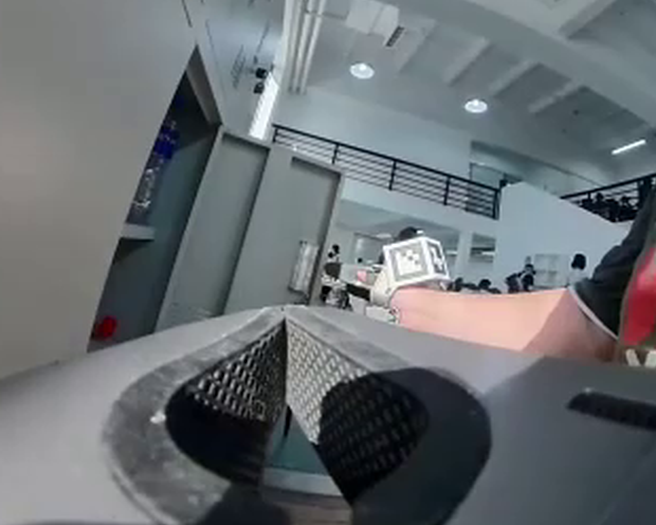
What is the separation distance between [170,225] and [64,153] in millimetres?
382

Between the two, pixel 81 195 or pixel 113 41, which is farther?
pixel 81 195

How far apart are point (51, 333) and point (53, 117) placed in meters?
0.157

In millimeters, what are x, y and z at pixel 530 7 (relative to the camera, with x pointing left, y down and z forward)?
(-1275, -1364, 1357)

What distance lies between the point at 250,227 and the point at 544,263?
22.884ft

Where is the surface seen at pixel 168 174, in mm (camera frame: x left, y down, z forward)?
(275, -140, 491)

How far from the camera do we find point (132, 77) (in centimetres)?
17.5

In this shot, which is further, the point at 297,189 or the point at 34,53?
the point at 297,189

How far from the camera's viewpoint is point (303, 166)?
57.6 cm

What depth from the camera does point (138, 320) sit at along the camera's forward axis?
50.5 centimetres

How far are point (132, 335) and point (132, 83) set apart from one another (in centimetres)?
45.7

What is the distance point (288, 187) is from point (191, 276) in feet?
0.764

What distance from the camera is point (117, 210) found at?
0.764 ft

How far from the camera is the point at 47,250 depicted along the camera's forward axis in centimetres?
15.7

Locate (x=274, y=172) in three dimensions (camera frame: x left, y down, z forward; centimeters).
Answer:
(9.5, -15.8, 55.1)

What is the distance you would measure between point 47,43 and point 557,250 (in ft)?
23.872

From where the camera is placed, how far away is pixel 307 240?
23.55 inches

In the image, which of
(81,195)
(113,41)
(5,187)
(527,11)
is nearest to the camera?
(5,187)

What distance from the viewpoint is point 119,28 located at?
13.5cm

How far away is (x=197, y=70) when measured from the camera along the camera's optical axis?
309 mm

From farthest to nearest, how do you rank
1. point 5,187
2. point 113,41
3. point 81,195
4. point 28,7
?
point 81,195
point 113,41
point 5,187
point 28,7

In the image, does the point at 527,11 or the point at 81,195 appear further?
the point at 527,11

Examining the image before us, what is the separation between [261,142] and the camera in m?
0.530
